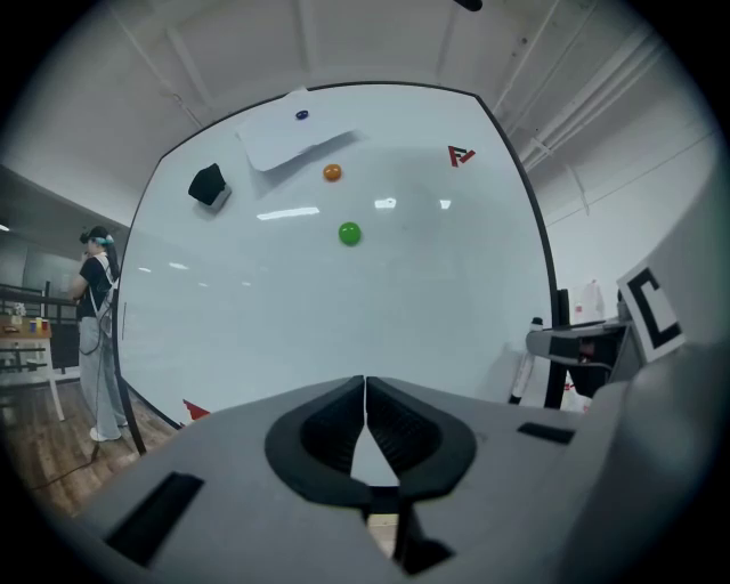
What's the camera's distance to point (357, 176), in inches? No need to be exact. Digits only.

10

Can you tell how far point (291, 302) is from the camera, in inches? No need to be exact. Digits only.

9

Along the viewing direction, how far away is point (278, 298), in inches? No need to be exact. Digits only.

9

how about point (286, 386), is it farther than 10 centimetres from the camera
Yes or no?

Yes.

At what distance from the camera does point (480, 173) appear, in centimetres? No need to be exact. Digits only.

24

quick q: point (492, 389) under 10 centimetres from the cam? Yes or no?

No.

